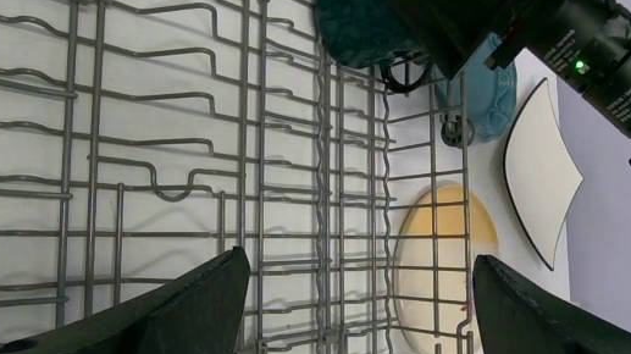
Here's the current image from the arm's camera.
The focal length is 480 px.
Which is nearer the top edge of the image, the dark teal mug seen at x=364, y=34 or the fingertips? the dark teal mug seen at x=364, y=34
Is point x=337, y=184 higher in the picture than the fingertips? yes
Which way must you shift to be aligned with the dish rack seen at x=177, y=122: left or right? left
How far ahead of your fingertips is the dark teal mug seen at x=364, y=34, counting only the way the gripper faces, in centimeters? 27.9 cm
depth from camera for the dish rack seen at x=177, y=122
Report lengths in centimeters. 32.8 cm
